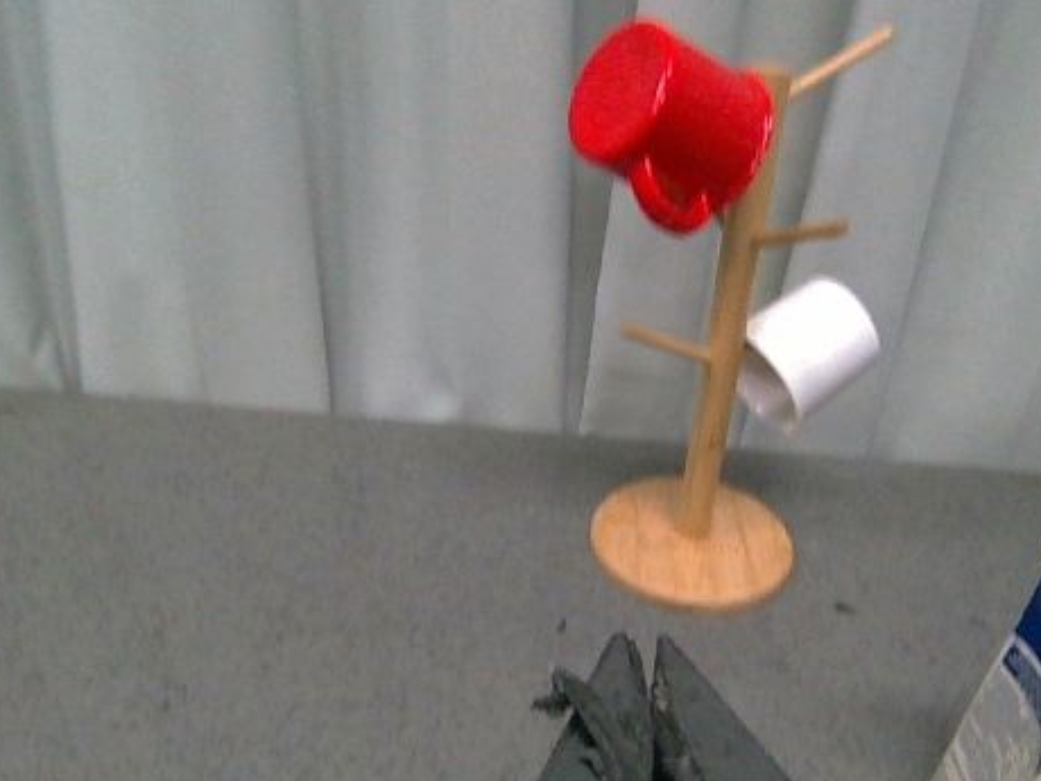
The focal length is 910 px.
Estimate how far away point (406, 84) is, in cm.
59.5
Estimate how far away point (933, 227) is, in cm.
62.3
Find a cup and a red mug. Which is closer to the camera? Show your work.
Cup: pixel (806, 347), depth ≈ 51.0 cm
Red mug: pixel (680, 121), depth ≈ 39.4 cm
Comparison: 39.4 < 51.0
Answer: red mug
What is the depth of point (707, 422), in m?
0.538
